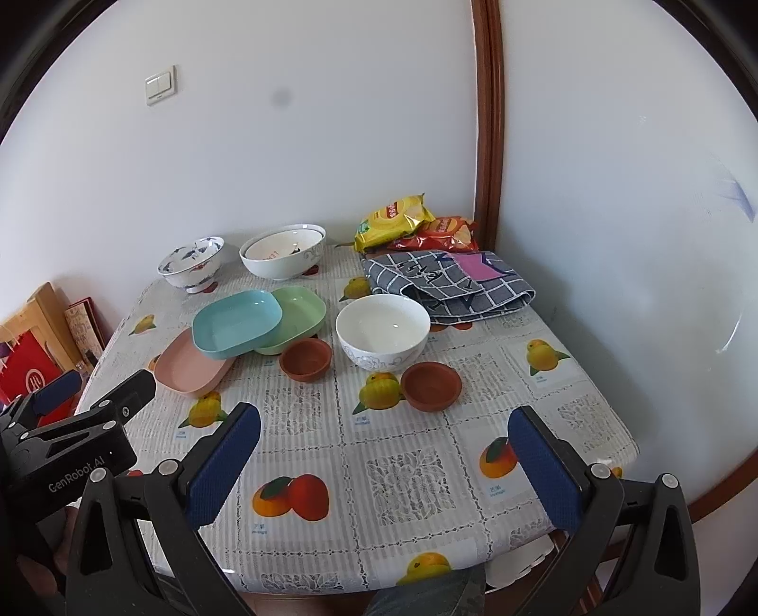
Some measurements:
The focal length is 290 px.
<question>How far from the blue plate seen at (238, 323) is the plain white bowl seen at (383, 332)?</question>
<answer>I get 23 cm.</answer>
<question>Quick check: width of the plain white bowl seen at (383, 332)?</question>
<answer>I'd put it at 12 cm.</answer>
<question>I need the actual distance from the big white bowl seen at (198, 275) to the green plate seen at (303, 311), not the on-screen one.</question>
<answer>About 27 cm apart.</answer>
